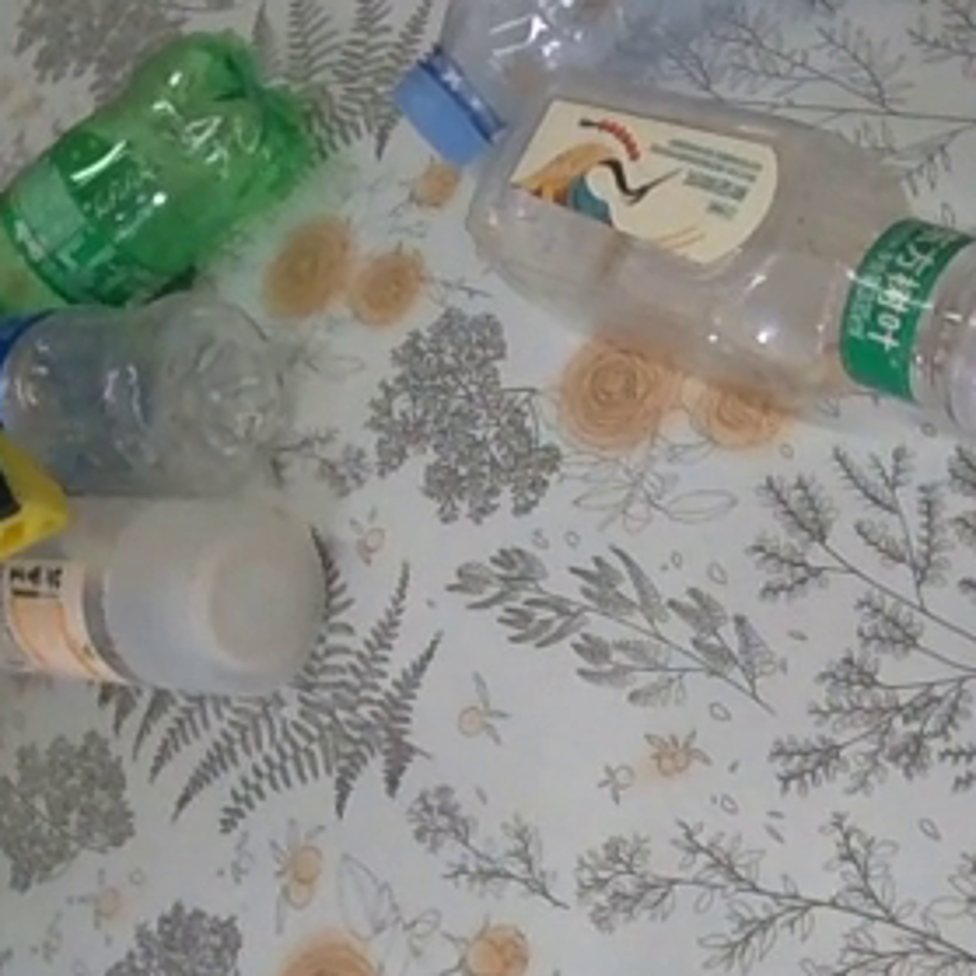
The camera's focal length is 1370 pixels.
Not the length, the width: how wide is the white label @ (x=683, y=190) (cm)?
2.9 cm.
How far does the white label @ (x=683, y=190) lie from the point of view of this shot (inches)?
12.8 in.
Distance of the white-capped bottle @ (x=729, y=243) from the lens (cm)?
31.4 cm.
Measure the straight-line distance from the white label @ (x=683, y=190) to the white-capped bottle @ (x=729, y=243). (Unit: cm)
2.1 cm.
